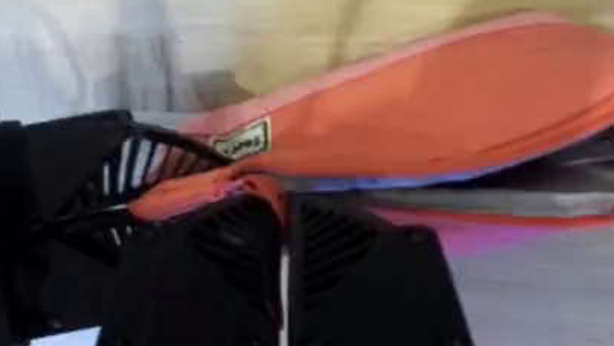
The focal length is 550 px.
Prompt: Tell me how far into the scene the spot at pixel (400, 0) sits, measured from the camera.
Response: 27.9cm, roughly.

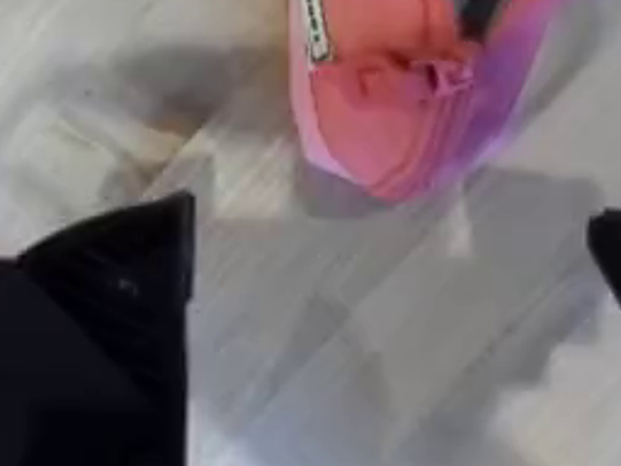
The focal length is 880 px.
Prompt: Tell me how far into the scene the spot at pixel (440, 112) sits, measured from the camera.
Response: 26.2cm, roughly.

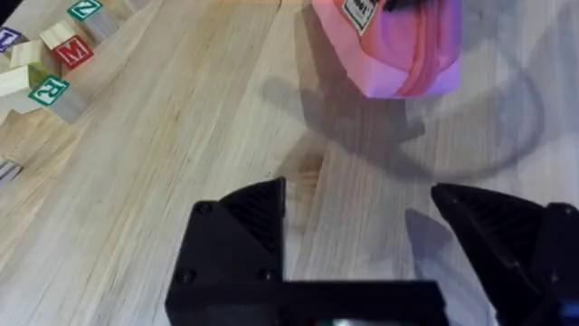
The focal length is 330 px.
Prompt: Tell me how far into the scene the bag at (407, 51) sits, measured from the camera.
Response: 19.8cm, roughly.

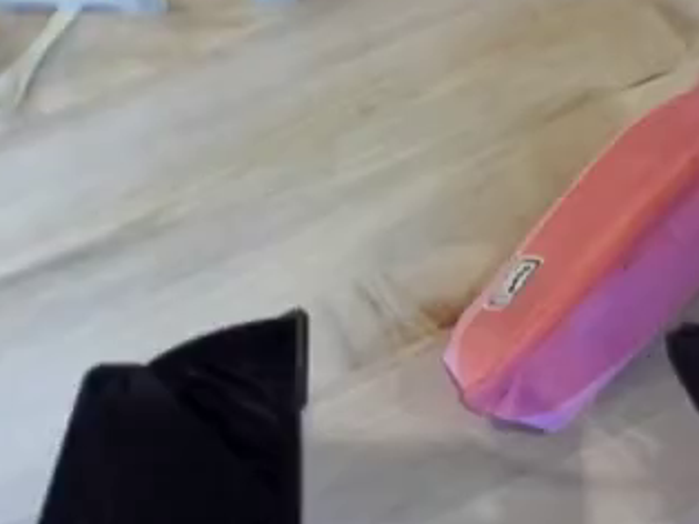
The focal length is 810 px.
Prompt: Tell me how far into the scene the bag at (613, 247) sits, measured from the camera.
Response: 39.8cm, roughly.

